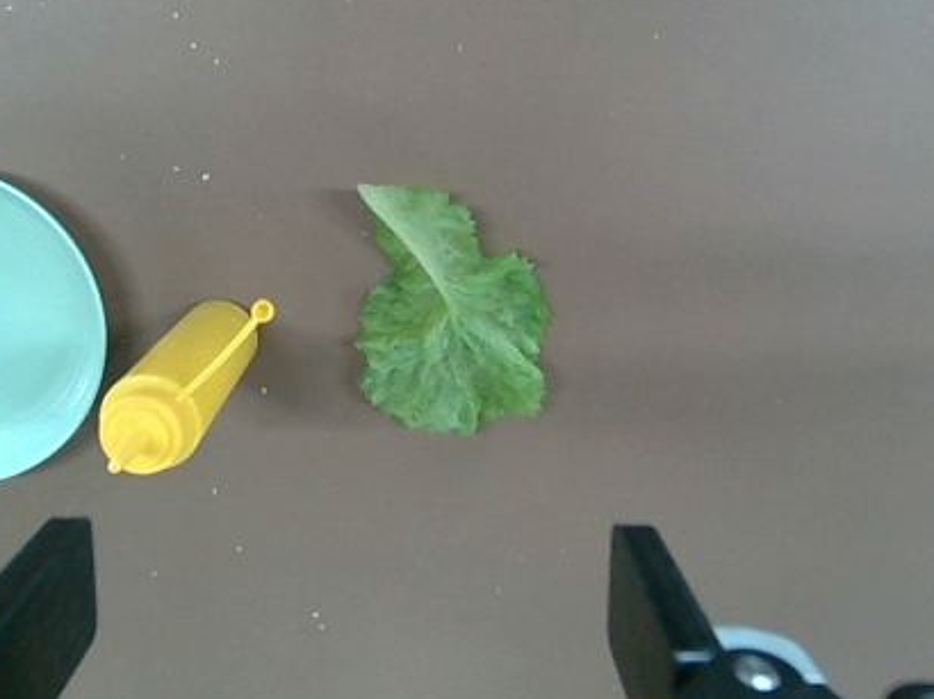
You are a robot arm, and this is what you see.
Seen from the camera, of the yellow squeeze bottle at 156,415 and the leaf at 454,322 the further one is the leaf.
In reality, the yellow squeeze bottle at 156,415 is 0.046 meters wide.
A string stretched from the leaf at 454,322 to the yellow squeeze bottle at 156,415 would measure 0.192 meters.
